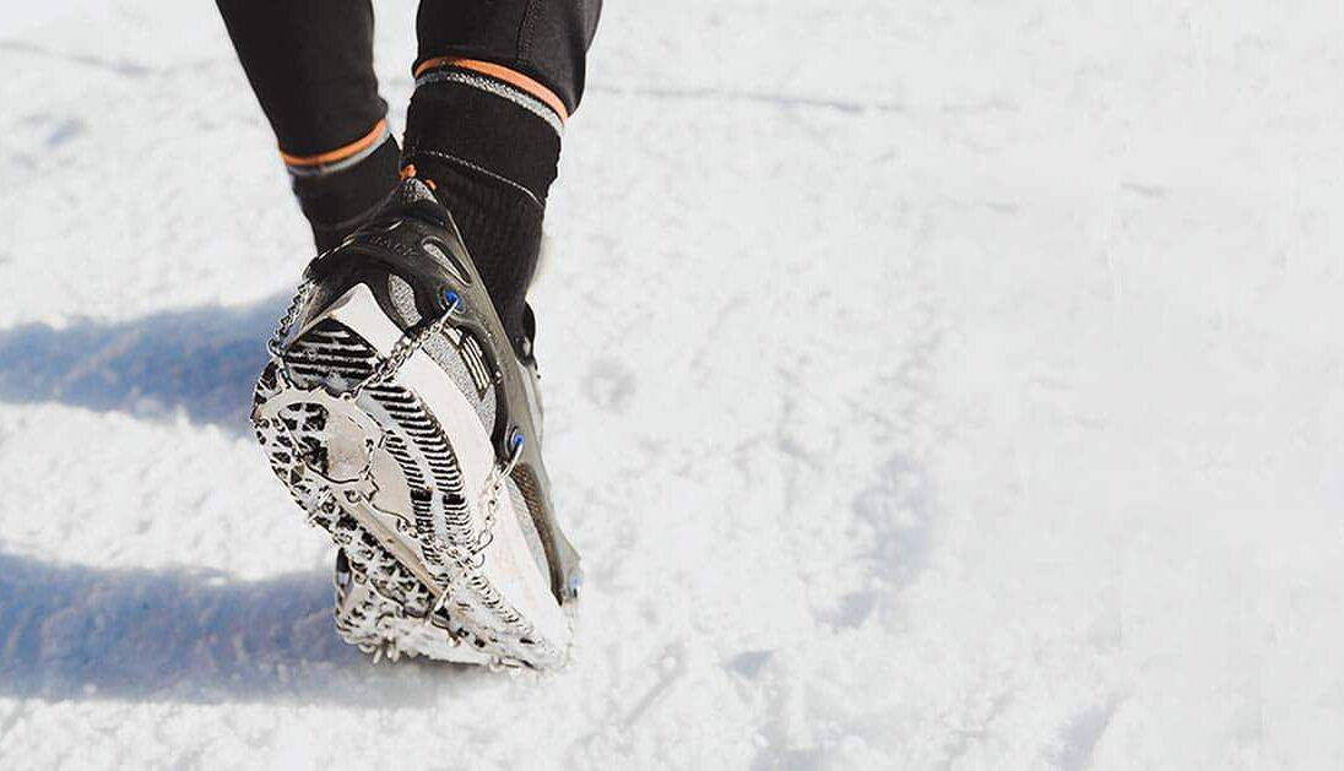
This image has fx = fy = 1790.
1. Am I right that the black sock at x=488, y=170 is wider than 20cm?
no
2. How much is the distance from the crampon on shoe at x=417, y=449 to the metal chain at x=405, y=349 in cm?
6.6cm
3. Next: overall length of the metal chain at x=405, y=349. Report lengths in cm.
8.1cm
